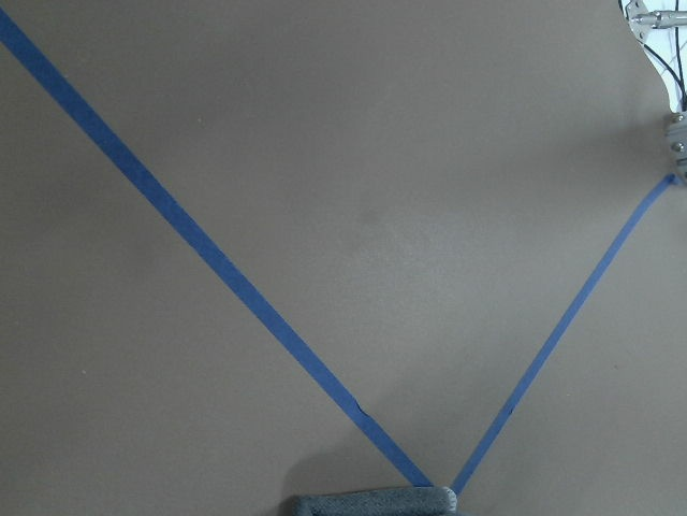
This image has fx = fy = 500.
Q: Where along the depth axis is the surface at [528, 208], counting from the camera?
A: 0.369 m
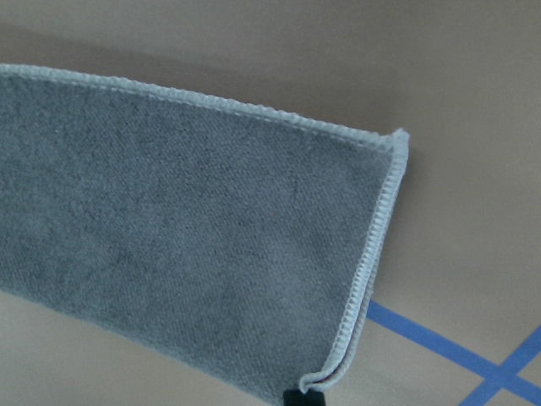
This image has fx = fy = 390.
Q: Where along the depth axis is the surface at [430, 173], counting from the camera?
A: 0.160 m
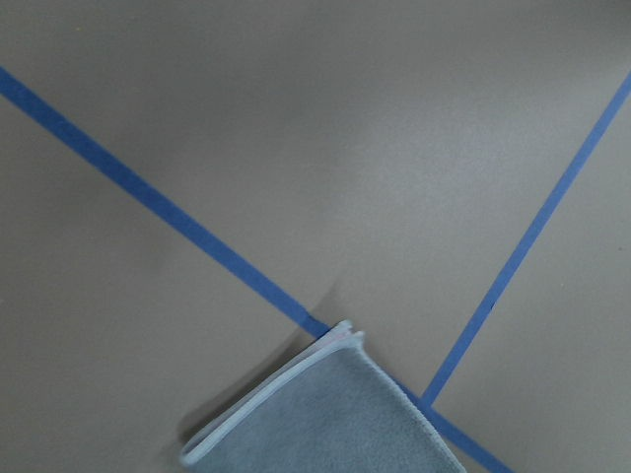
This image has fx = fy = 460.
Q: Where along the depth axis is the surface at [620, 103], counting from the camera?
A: 0.347 m
